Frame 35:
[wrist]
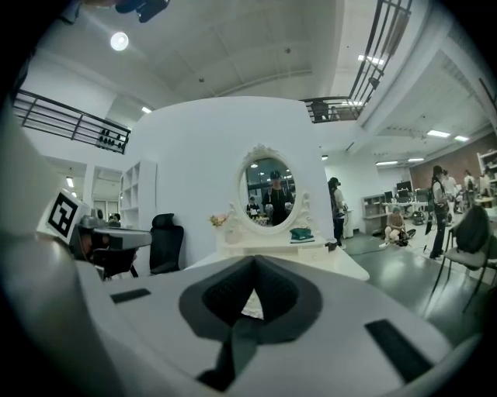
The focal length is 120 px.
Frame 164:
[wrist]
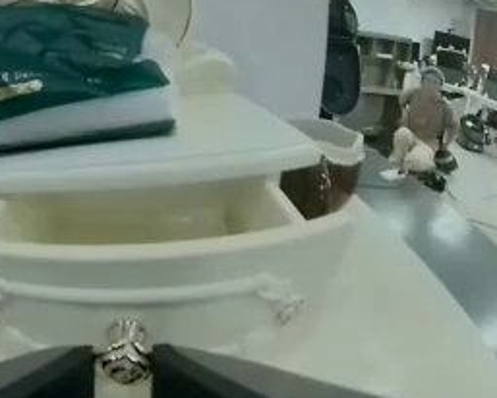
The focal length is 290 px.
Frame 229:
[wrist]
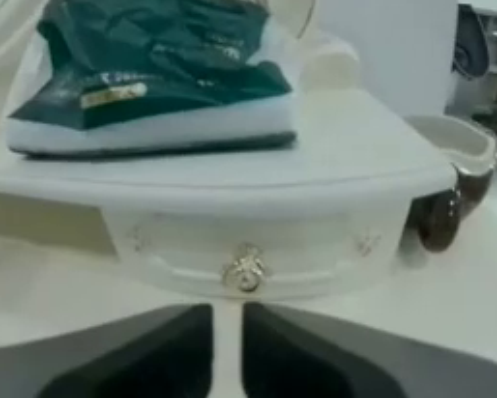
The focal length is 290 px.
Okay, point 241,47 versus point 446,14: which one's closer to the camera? point 241,47
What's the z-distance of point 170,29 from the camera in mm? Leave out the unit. 134
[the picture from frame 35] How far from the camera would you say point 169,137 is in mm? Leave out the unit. 1415
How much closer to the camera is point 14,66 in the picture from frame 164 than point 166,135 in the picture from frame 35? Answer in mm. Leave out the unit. 1354
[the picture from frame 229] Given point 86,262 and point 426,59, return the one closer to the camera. point 86,262
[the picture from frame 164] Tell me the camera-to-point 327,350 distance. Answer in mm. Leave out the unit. 173
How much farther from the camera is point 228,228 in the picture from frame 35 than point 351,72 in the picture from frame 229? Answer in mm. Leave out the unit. 731
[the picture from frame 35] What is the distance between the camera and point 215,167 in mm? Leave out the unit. 1072
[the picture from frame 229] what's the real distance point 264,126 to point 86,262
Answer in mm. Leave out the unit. 172
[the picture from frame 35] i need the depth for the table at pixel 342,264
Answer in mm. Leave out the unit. 479
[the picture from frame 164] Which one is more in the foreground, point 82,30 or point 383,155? point 82,30
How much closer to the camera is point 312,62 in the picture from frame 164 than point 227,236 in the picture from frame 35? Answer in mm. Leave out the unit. 573
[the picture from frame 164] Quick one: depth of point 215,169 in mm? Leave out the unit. 133
